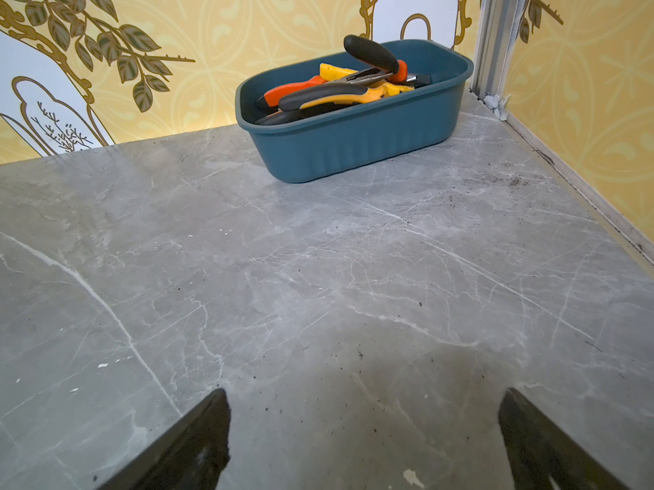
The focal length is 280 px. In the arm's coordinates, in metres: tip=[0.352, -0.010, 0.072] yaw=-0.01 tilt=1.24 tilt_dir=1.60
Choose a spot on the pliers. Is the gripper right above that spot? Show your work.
Pliers: pixel (330, 95)
Spot straight below the gripper: (373, 448)
Offset right in the picture ≈ -0.031 m
Offset up in the picture ≈ 0.263 m
Picture right, in the arm's axes = (cos(yaw), sin(yaw)) = (cos(-0.01), sin(-0.01)) = (1.000, -0.010)
Picture up, in the arm's axes = (-sin(yaw), cos(yaw)) = (0.010, 1.000)
Move = offset right · picture right + offset up · picture up = -0.031 · (1.000, -0.010) + 0.263 · (0.010, 1.000) = (-0.028, 0.263) m
New position = tip + move = (0.352, -0.010) + (-0.028, 0.263) = (0.324, 0.253) m
Distance to move = √((-0.028)² + 0.263²) = 0.264 m
Lined up (within 0.02 m)? 0.264 ≥ 0.02, so no
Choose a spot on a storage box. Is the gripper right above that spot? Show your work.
Storage box: pixel (361, 136)
Spot straight below the gripper: (373, 448)
Offset right in the picture ≈ -0.002 m
Offset up in the picture ≈ 0.234 m
Picture right, in the arm's axes = (cos(yaw), sin(yaw)) = (cos(-0.01), sin(-0.01)) = (1.000, -0.010)
Picture up, in the arm's axes = (-sin(yaw), cos(yaw)) = (0.010, 1.000)
Move = offset right · picture right + offset up · picture up = -0.002 · (1.000, -0.010) + 0.234 · (0.010, 1.000) = (0.000, 0.234) m
New position = tip + move = (0.352, -0.010) + (0.000, 0.234) = (0.352, 0.224) m
Distance to move = √(0.000² + 0.234²) = 0.234 m
Lined up (within 0.02 m)? 0.234 ≥ 0.02, so no
